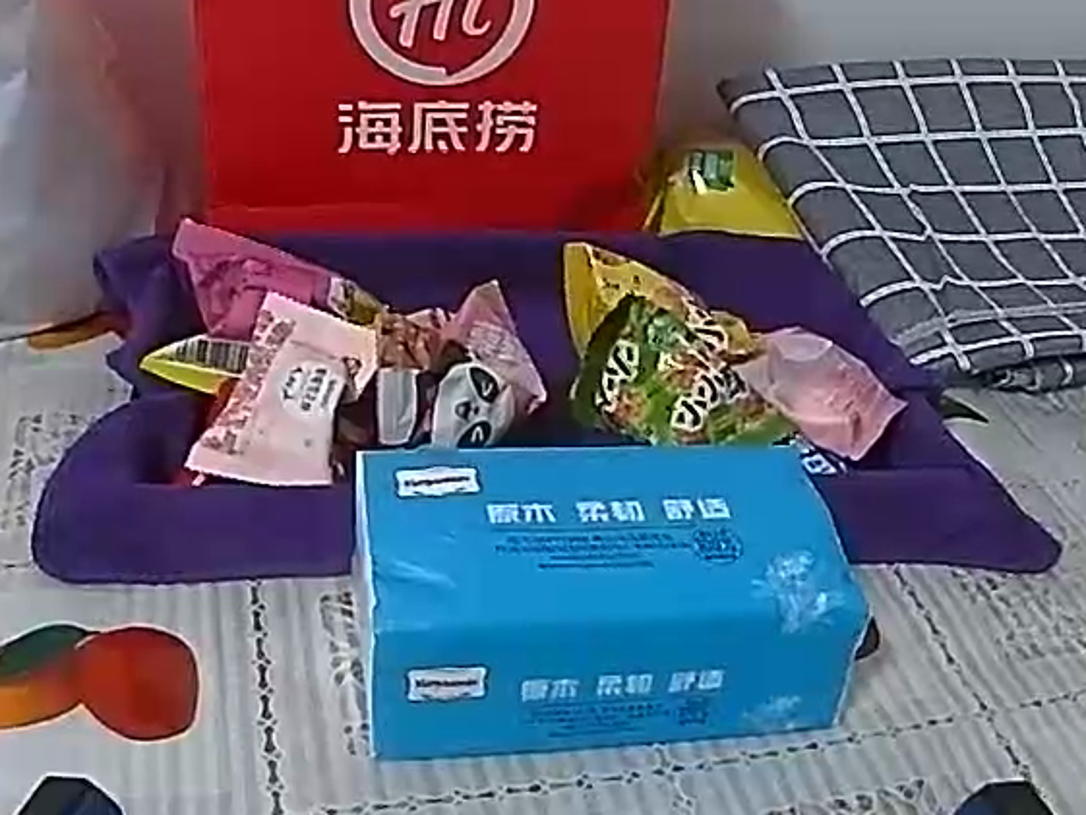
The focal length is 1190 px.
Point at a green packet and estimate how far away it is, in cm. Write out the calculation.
Location: (649, 376)
Edges: (587, 349), (793, 428)
Size in pixels = √((793 - 587)² + (428 - 349)²) = 221 px
True size ≈ 9.1 cm
Distance = focal length · true size / size in pixels = 1190 · 9.1 / 221 = 49.0 cm
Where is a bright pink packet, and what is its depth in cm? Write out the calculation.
Location: (810, 376)
Edges: (765, 334), (876, 441)
Size in pixels = √((876 - 765)² + (441 - 334)²) = 154 px
True size ≈ 6.6 cm
Distance = focal length · true size / size in pixels = 1190 · 6.6 / 154 = 51.0 cm
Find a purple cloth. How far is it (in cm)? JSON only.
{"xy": [111, 515], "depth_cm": 40.0}
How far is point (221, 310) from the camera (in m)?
0.50
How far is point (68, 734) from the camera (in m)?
0.35
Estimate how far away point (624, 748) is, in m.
0.38
